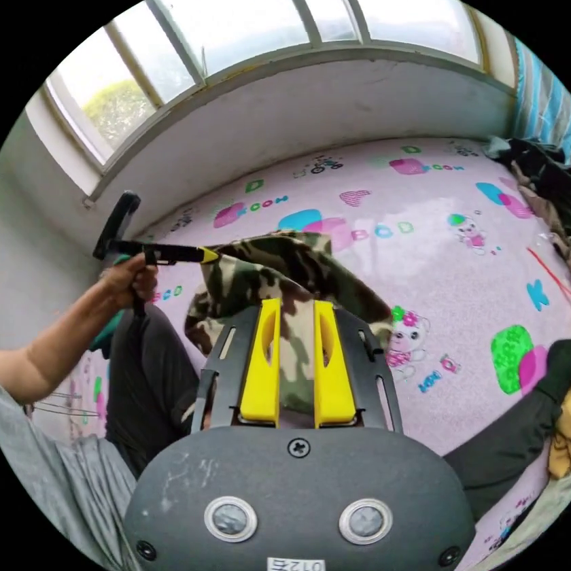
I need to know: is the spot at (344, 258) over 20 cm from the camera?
Yep.
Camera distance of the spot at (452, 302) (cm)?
Somewhere near 35.3 cm.
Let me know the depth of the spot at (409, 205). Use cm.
The depth is 54.1 cm.
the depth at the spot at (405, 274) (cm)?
Roughly 42.7 cm.
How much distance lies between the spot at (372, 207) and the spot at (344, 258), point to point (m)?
Looks like 0.243 m.
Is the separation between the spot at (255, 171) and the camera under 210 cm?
Yep.
